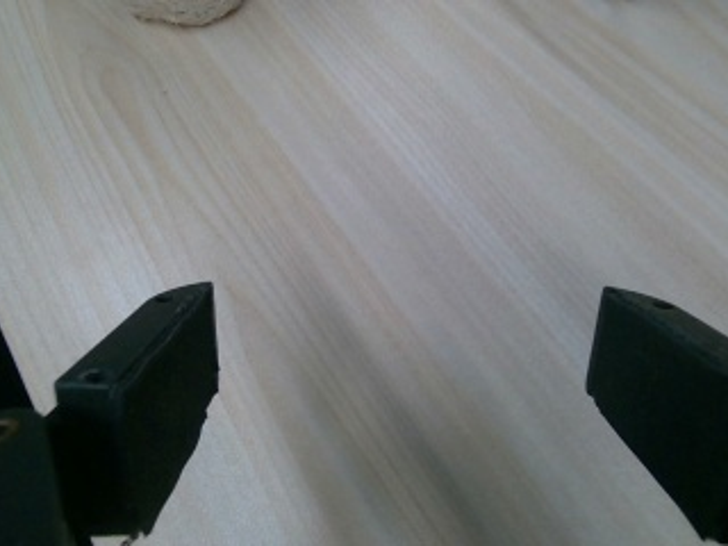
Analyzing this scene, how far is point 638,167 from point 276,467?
0.145 m

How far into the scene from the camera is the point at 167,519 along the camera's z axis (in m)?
0.135

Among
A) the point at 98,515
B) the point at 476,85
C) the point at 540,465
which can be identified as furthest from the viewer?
the point at 476,85

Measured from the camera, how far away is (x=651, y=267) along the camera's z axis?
5.89 inches

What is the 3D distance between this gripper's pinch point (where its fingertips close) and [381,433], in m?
0.047

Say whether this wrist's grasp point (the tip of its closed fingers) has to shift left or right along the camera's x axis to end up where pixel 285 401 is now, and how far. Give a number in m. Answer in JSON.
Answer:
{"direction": "left", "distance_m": 0.029}

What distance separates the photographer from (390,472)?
5.37 inches

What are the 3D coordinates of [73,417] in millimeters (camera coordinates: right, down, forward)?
(-37, 18, 62)

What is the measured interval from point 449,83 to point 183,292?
124mm

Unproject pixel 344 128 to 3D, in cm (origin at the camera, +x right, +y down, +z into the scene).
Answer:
(-0.7, -5.0, 16.9)

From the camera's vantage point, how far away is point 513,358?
14.4cm

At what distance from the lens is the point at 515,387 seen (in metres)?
0.141

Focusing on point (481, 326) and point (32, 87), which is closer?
point (481, 326)

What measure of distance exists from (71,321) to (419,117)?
132mm

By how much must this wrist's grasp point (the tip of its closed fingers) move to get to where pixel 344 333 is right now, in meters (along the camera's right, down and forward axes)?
(-0.012, 0.012, 0.036)

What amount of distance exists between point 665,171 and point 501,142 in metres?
0.052

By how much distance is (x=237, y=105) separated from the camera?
17.5cm

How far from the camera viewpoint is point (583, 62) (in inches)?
6.77

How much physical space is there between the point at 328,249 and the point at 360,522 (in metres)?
0.079

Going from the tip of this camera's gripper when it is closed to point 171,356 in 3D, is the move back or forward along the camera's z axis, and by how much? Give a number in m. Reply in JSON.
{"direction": "back", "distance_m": 0.036}

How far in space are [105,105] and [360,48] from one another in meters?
0.096

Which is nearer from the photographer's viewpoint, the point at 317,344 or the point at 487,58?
the point at 317,344

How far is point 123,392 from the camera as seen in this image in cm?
6.2

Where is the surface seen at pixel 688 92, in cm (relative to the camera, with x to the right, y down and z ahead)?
(10.8, -6.1, 16.6)

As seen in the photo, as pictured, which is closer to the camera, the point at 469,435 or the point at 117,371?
the point at 117,371

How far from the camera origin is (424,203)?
159 millimetres

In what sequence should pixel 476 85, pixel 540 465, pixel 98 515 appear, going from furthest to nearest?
1. pixel 476 85
2. pixel 540 465
3. pixel 98 515
